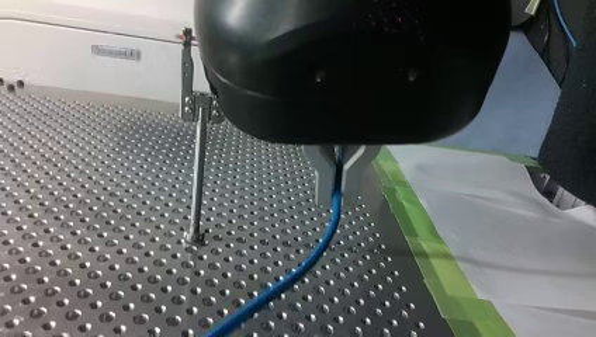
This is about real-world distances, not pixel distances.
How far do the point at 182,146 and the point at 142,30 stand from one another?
71.1cm

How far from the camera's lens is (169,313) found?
10.88 inches

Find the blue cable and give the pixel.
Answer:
[309, 260]

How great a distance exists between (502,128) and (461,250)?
577 millimetres

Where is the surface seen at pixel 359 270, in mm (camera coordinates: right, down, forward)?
(47, 74, 356)

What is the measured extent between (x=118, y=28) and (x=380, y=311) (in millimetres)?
1034

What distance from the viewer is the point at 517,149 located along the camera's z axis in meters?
0.861

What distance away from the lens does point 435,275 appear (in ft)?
1.211

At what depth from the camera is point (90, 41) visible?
106.6 cm

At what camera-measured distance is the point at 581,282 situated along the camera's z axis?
412mm

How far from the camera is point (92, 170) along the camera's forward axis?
439 mm

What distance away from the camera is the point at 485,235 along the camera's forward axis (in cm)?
47.4

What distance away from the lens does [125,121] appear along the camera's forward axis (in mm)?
585

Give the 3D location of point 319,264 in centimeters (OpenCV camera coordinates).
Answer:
(1.4, 6.9, 35.4)

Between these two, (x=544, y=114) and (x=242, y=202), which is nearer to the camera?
(x=242, y=202)

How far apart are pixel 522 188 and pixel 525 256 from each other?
264mm

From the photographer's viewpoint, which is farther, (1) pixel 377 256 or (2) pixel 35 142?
(2) pixel 35 142

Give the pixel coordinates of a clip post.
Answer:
[200,169]

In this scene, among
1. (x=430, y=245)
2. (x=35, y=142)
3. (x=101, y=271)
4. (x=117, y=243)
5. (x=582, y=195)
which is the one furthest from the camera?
(x=582, y=195)
